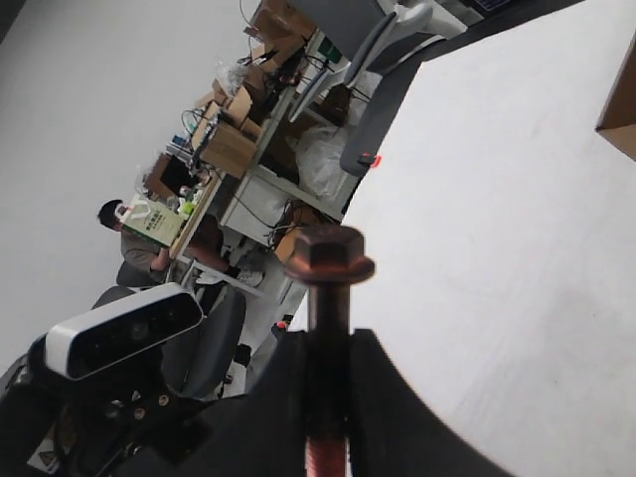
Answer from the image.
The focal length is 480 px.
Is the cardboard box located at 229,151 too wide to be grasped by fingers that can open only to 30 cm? no
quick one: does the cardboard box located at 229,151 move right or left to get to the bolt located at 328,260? right
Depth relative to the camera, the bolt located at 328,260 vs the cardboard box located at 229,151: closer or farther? closer
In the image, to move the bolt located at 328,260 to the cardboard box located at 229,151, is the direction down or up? up
